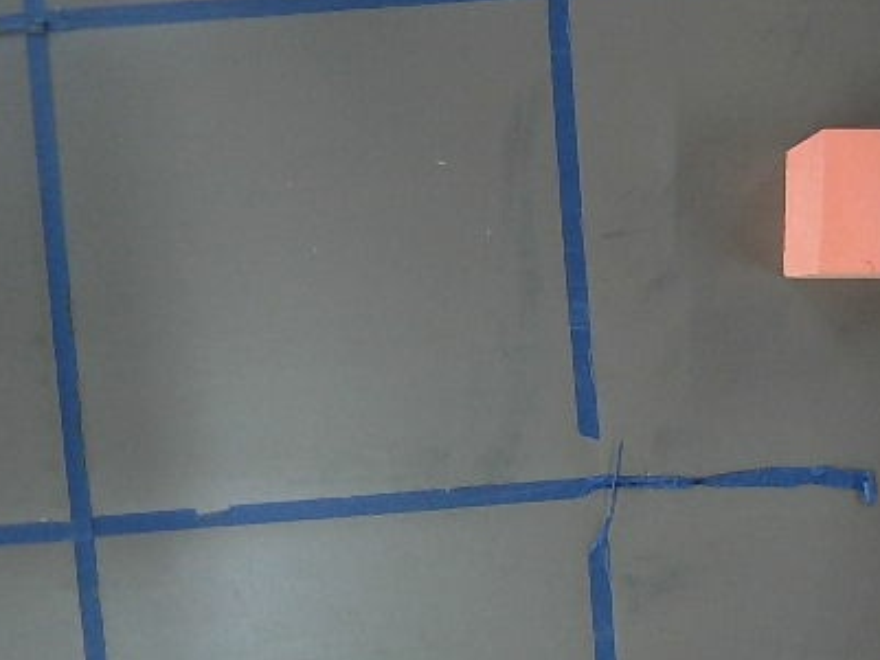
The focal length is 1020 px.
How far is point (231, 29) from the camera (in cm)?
47.1
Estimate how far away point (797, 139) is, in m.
0.478
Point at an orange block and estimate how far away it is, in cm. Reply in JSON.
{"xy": [872, 191], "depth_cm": 41.8}
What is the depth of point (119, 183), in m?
0.475
